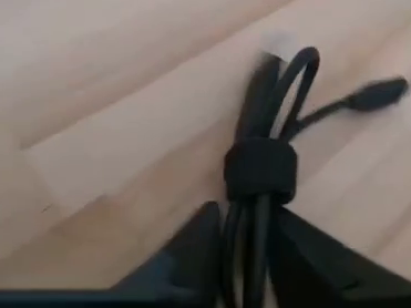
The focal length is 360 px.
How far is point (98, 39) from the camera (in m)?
0.089
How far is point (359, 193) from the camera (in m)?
0.096
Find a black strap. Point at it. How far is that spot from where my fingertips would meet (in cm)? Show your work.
Where the fingertips would meet: pixel (244, 221), depth ≈ 11.0 cm
Black strap: pixel (260, 170), depth ≈ 8.2 cm
Forward = object depth - fingertip depth = 8.2 - 11.0 = -2.8 cm
Right of the fingertips ≈ 0.1 cm
Down from the fingertips ≈ -1.6 cm
Total distance = sqrt(forward^2 + right^2 + down^2) = sqrt((-2.8)^2 + 0.1^2 + (-1.6)^2) = 3.2 cm
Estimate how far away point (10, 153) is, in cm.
7.7
